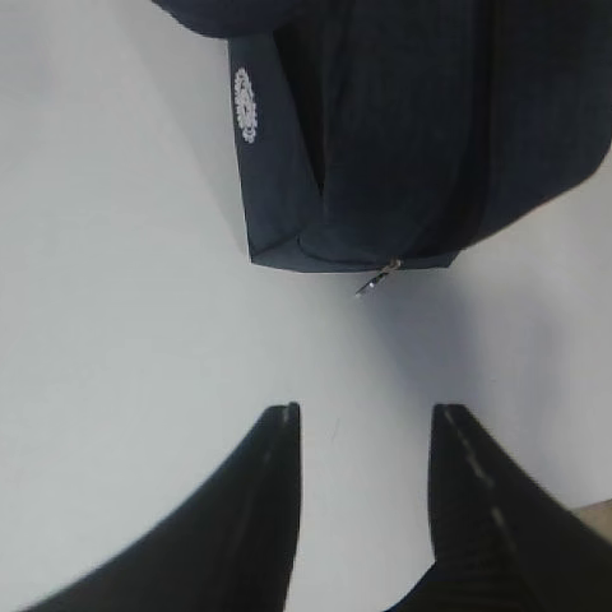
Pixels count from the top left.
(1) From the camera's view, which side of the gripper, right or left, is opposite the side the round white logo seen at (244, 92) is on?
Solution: Right.
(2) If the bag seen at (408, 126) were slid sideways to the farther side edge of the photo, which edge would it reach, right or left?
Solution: Left.
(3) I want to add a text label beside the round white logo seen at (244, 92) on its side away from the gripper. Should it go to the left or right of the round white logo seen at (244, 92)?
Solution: Left.
